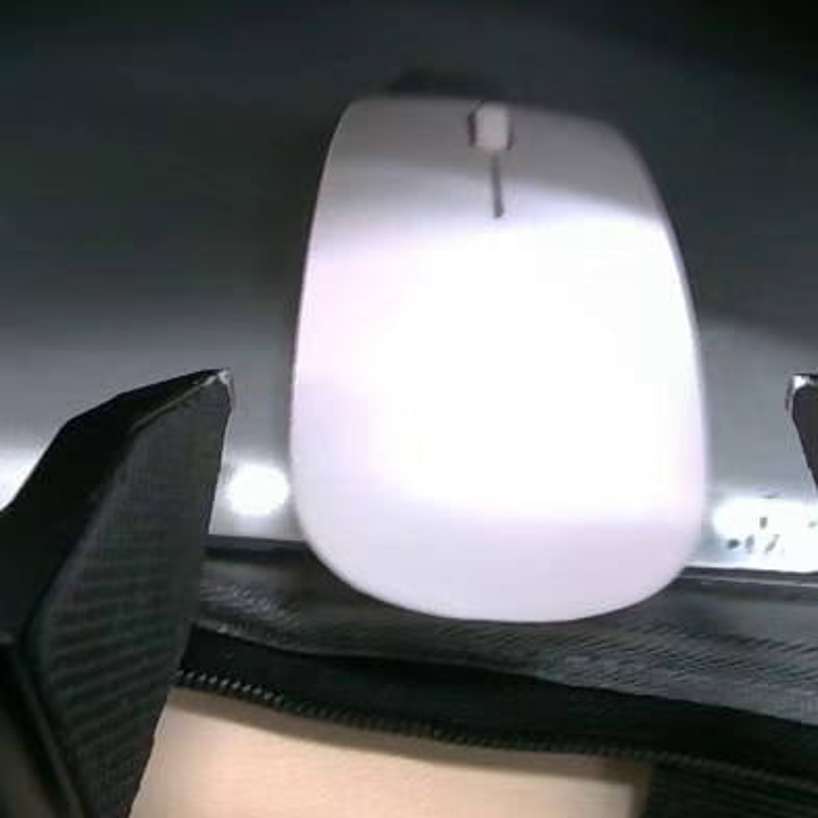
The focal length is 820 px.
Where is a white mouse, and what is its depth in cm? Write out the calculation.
Position in the image: (493, 357)
Opposite edges: (295, 349), (699, 371)
Size in the image = √((699 - 295)² + (371 - 349)²) = 405 px
Real size ≈ 5.7 cm
Distance from the camera = focal length · real size / size in the image = 820 · 5.7 / 405 = 11.5 cm
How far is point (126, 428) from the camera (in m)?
0.08
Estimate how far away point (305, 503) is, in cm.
10.2
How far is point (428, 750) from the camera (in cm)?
11.0
